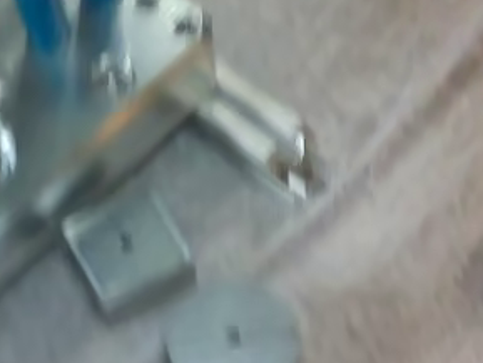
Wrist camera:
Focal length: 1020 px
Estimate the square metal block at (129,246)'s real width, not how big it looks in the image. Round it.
4 centimeters.
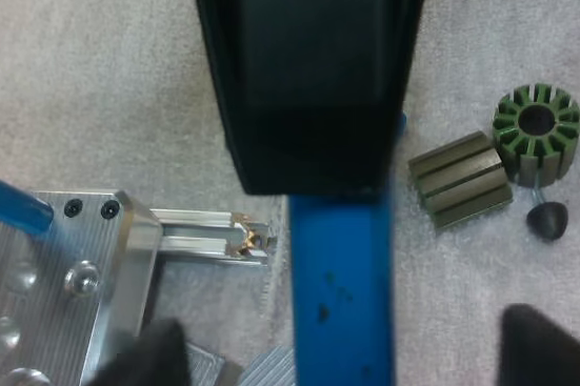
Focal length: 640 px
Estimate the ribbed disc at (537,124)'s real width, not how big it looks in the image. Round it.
4 centimeters.
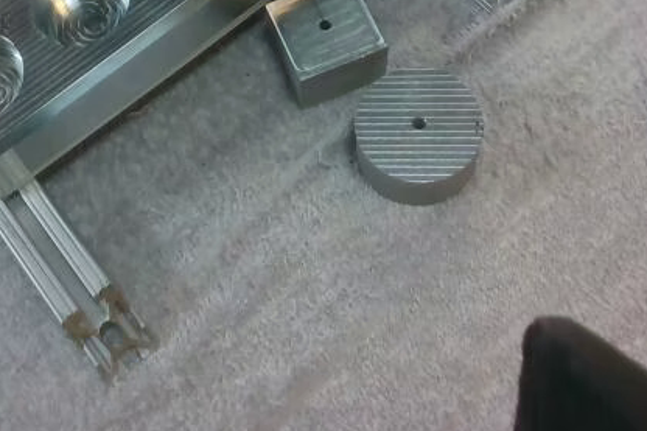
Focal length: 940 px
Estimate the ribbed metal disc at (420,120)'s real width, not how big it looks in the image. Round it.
5 centimeters.
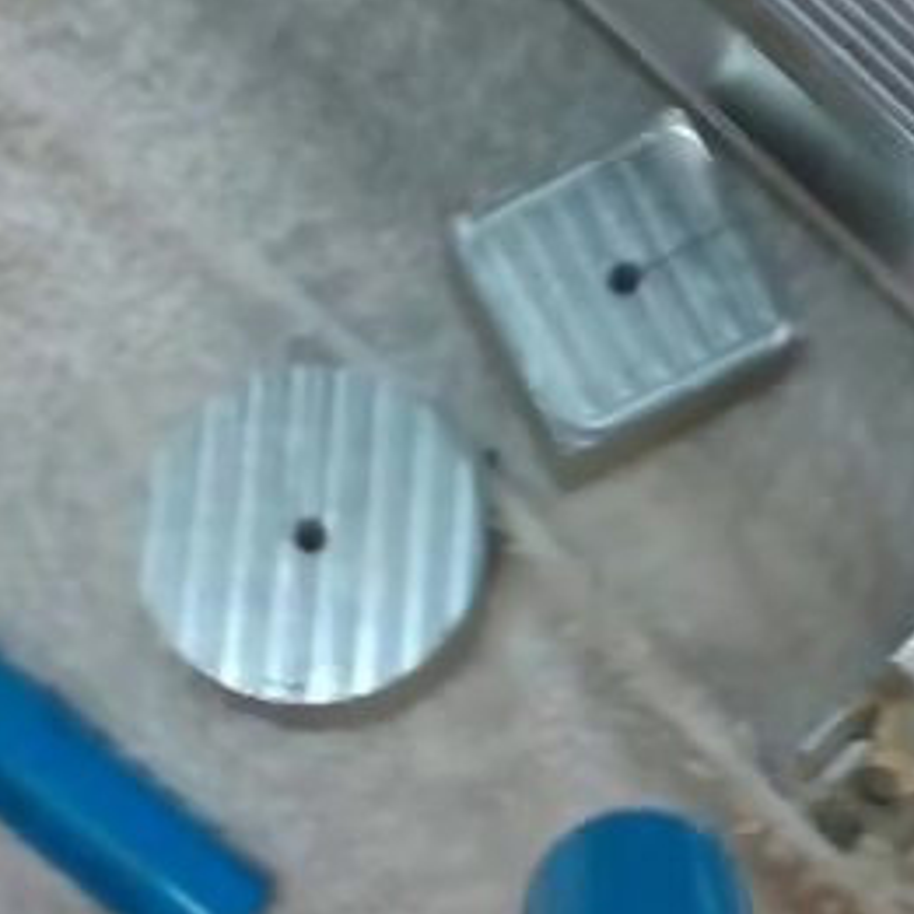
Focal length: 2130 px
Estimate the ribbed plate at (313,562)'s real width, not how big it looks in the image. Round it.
5 centimeters.
